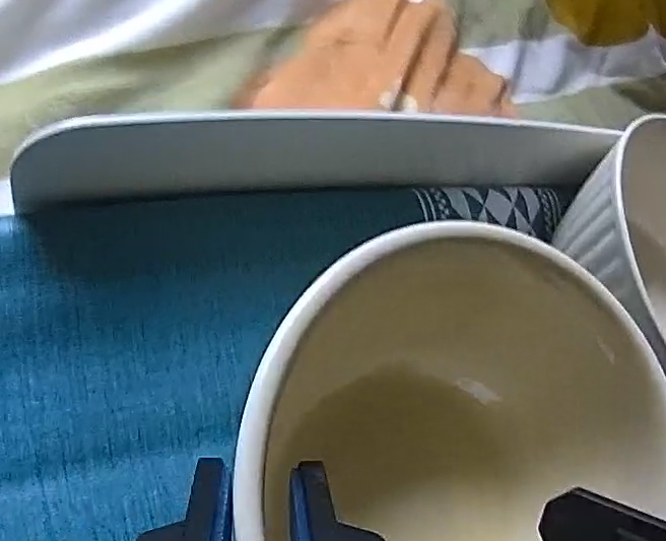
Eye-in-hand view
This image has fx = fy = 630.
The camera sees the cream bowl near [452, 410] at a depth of 6.3 inches.
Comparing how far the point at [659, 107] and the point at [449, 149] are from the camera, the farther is the point at [659, 107].
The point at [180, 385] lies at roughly 6.1 inches from the camera.
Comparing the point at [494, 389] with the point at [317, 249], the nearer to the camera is the point at [494, 389].
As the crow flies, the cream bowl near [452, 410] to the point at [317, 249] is 2.4 inches.
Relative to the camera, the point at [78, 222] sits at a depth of 6.1 inches.
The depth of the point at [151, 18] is 15.8 inches.
